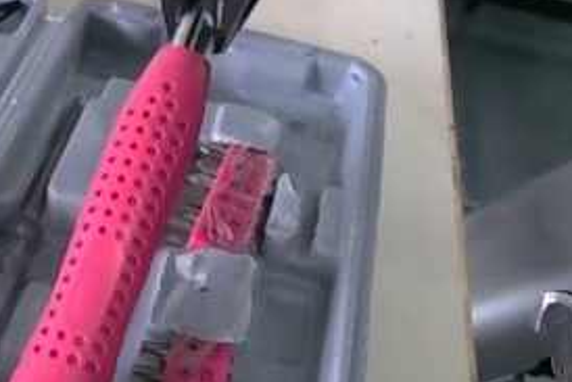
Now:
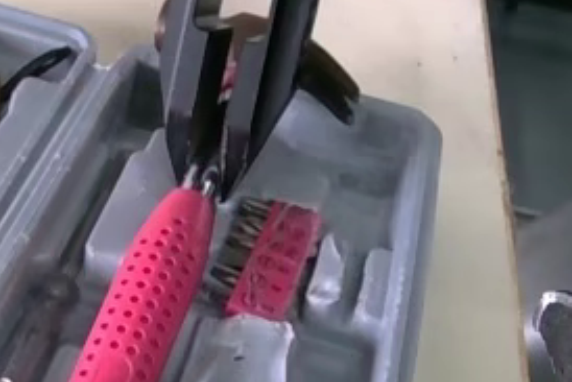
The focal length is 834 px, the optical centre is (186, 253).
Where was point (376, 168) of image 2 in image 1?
[325, 115]
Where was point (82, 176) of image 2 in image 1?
[40, 122]
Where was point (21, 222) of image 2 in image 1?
out of view
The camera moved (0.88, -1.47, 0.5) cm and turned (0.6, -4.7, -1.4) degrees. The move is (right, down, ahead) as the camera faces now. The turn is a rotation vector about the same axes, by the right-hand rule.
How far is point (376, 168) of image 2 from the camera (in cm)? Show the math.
Match in image 1: (325, 115)
Lens distortion: small
Without the rotation = (325, 115) rotated by (-0.6, 4.7, 1.4) degrees = (399, 126)
Shift in y = 126 - 168 = -42 px
Pixels from centre = 126 - 253 = -127 px
Depth = (focal length * move down - pixels from centre * move ahead) / shift = (834 * (-1.47) - (-127) * 0.5) / (-42) = (-1225.98 - (-63.5)) / (-42) = -1162.48 / (-42) = 27.7 cm
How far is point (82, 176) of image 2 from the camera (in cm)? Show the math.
Match in image 1: (40, 122)
Lens distortion: small
Without the rotation = (40, 122) rotated by (-0.6, 4.7, 1.4) degrees = (113, 130)
Shift in y = 130 - 176 = -46 px
Pixels from centre = 130 - 253 = -123 px
Depth = (focal length * move down - pixels from centre * move ahead) / shift = (834 * (-1.47) - (-123) * 0.5) / (-46) = (-1225.98 - (-61.5)) / (-46) = -1164.48 / (-46) = 25.3 cm
